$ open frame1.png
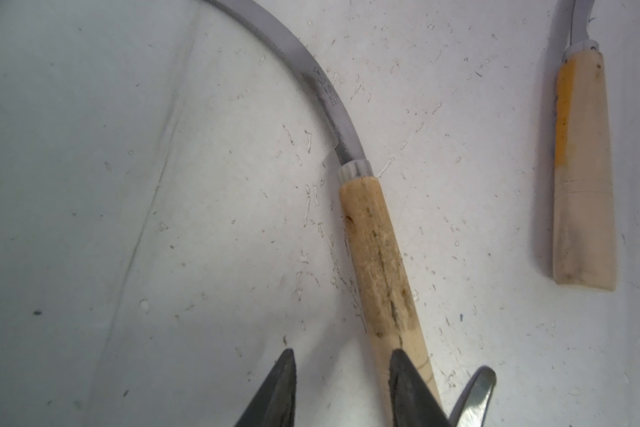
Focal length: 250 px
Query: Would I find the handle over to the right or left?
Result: right
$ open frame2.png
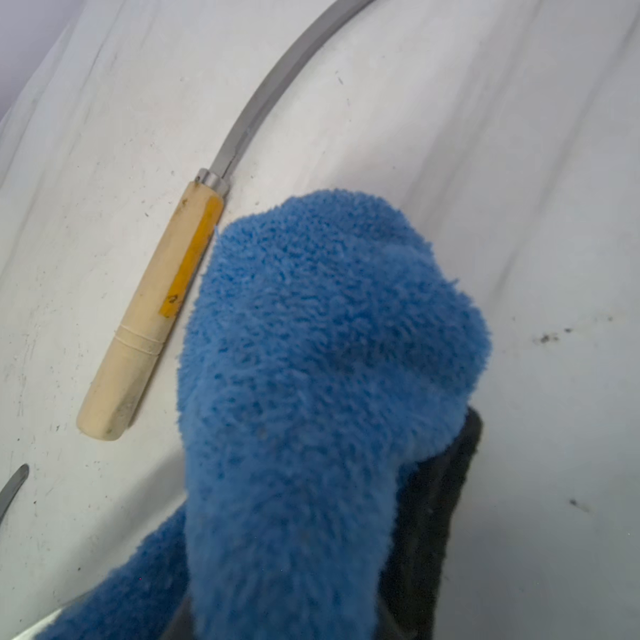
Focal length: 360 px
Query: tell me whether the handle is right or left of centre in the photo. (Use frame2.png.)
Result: left
